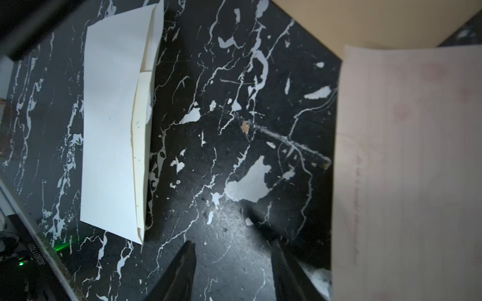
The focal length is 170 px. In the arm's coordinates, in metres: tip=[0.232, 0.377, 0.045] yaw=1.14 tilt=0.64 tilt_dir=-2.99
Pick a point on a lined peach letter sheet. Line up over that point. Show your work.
Lined peach letter sheet: pixel (407, 232)
Where the gripper would land: (251, 228)
Error right in the picture ≈ 0.086 m
Error up in the picture ≈ 0.013 m (as if seen from straight overhead; perspective puts the point's pixel below the landing spot)
Picture right, in the arm's axes = (cos(yaw), sin(yaw)) = (cos(1.14), sin(1.14)) = (0.418, 0.909)
Picture up, in the arm's axes = (-sin(yaw), cos(yaw)) = (-0.909, 0.418)
Move = error right * picture right + error up * picture up = 0.086 * (0.418, 0.909) + 0.013 * (-0.909, 0.418) = (0.024, 0.084) m
Target = tip + move = (0.232, 0.377) + (0.024, 0.084) = (0.256, 0.461) m
Length of the move = sqrt(0.024^2 + 0.084^2) = 0.087 m
Lined up before moving (within 0.02 m)? 0.087 >= 0.02, so no
